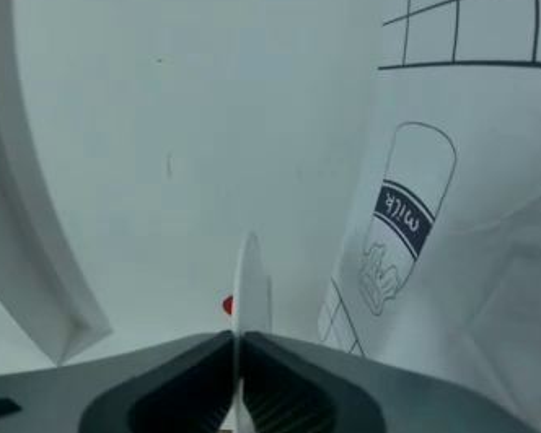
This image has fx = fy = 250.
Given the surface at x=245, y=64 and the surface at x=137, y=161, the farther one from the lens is the surface at x=137, y=161.
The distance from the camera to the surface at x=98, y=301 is 56.9 centimeters.
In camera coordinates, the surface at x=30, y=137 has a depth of 31.8 centimeters.
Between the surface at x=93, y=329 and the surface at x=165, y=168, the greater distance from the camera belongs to the surface at x=93, y=329.
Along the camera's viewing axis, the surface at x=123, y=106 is 32.2 centimeters out.
